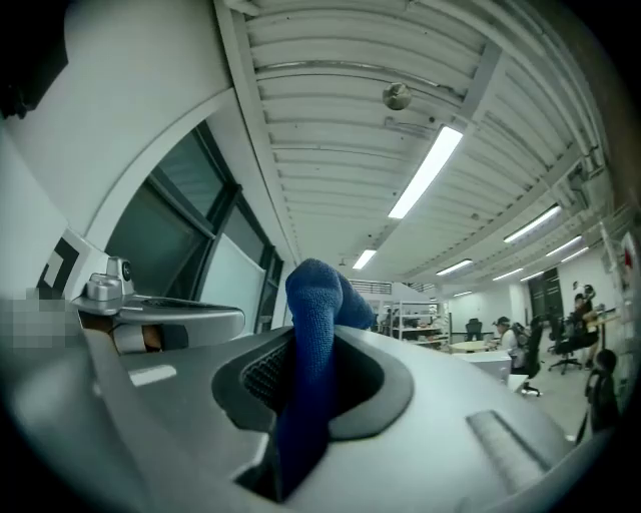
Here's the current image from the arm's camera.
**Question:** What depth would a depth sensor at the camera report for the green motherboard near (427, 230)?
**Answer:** Green motherboard not visible

